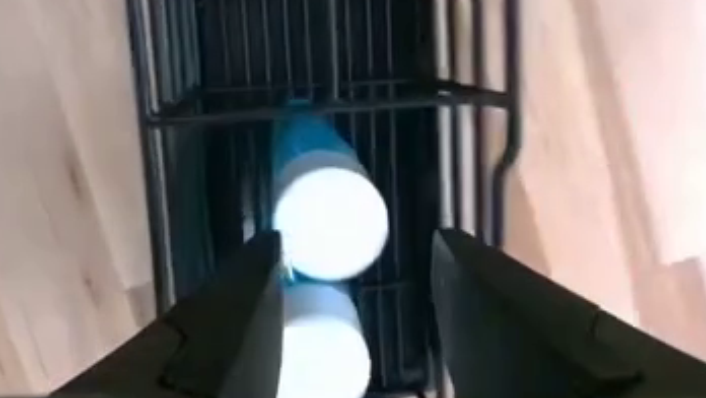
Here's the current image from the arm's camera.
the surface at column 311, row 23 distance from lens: 7.9in
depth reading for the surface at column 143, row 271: 8.9in
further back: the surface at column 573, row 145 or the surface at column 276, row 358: the surface at column 573, row 145
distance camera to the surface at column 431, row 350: 9.1in
